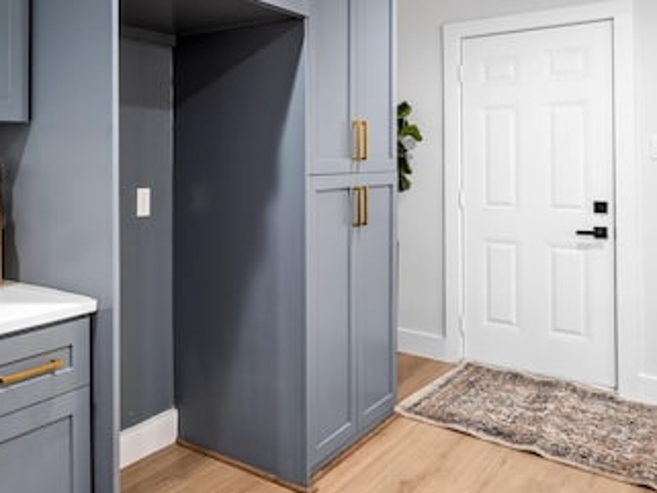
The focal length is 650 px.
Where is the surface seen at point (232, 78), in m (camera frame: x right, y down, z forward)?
(-0.40, -0.69, 2.58)

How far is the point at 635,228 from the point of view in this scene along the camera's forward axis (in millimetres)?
3753

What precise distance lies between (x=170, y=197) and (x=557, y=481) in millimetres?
1966

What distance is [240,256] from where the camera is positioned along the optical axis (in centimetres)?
267

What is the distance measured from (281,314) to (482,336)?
2.00 meters

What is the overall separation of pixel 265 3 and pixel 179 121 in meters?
0.80

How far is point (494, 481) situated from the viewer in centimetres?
289

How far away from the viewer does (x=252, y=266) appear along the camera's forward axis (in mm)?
2644

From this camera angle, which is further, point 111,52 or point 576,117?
point 576,117

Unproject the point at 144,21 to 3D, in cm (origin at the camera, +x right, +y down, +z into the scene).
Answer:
(-73, -89, 242)

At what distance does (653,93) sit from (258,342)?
250 centimetres

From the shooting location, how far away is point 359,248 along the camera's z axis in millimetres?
2933

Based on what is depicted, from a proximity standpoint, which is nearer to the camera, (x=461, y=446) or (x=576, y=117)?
(x=461, y=446)

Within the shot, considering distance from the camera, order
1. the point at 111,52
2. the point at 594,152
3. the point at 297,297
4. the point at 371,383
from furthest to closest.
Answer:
the point at 594,152, the point at 371,383, the point at 297,297, the point at 111,52

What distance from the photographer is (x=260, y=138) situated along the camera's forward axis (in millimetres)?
2540

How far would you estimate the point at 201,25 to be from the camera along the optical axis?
249 centimetres

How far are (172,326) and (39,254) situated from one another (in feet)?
3.58

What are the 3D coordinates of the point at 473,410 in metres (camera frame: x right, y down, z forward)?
(0.70, 0.81, 3.55)

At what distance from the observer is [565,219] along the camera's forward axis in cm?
392

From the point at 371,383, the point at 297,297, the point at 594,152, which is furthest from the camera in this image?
the point at 594,152

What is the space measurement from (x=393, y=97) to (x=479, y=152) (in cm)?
116

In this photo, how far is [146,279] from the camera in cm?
273

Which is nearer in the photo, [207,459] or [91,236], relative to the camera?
[91,236]
